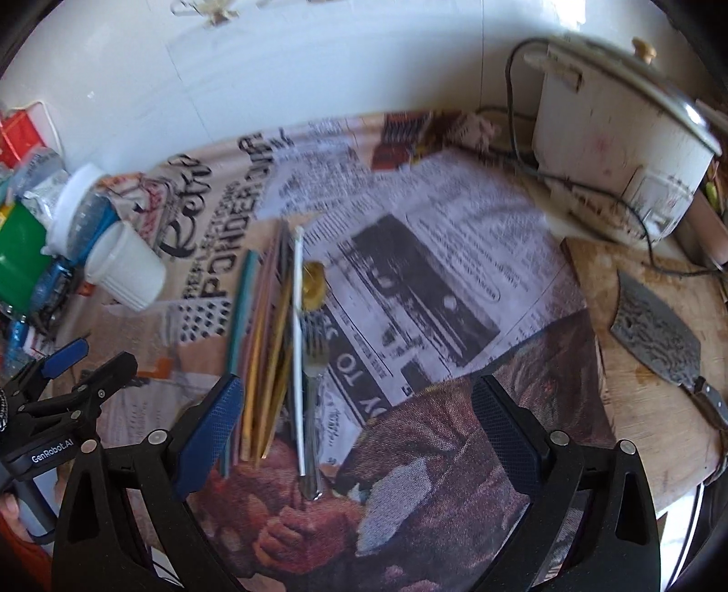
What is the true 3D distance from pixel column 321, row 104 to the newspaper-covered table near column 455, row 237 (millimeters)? I'd say 279 mm.
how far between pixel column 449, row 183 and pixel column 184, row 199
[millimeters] I get 421 mm.
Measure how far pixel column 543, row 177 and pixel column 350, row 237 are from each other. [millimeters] Around 245 mm.
